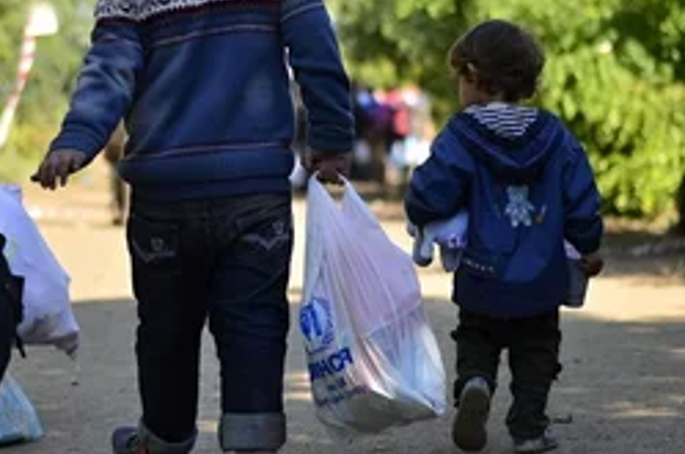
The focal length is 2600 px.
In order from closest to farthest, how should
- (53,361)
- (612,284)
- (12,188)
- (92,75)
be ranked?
(92,75), (12,188), (53,361), (612,284)

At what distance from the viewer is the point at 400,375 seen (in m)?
7.45

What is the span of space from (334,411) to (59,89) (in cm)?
3174

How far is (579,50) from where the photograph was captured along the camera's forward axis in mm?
21998

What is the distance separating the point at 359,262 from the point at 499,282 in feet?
2.12

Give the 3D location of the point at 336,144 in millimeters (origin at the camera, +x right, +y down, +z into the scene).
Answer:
(-15, -225, 7103)

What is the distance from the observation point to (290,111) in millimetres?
7161

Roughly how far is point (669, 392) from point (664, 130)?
12370 mm

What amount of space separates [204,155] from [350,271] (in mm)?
676

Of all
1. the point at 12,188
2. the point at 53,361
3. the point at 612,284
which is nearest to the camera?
the point at 12,188

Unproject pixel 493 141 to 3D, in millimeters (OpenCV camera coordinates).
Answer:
(467, -264, 8068)

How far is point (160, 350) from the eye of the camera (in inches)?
285

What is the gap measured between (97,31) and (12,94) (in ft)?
92.5

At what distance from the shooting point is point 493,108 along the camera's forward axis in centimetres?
815

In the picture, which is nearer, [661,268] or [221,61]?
[221,61]

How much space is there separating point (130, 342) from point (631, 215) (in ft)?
36.8

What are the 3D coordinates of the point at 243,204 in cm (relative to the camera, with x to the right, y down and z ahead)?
(-27, -6, 707)

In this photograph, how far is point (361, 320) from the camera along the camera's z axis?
744cm

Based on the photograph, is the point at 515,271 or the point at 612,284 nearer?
the point at 515,271

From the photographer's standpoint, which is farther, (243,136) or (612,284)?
(612,284)

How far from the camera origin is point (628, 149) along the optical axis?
73.1ft

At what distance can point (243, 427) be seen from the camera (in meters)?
7.04

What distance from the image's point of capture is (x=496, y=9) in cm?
2336
